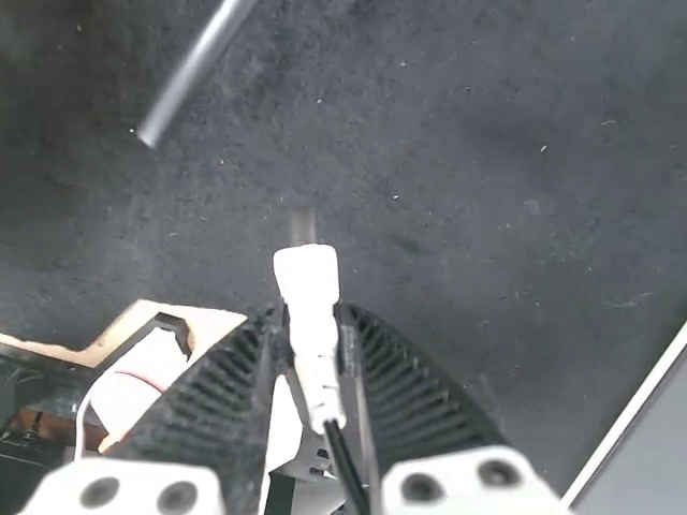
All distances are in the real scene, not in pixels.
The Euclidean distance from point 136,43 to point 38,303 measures 0.139 metres.
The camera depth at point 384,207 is 0.201 metres.
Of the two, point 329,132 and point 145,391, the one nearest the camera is point 329,132.
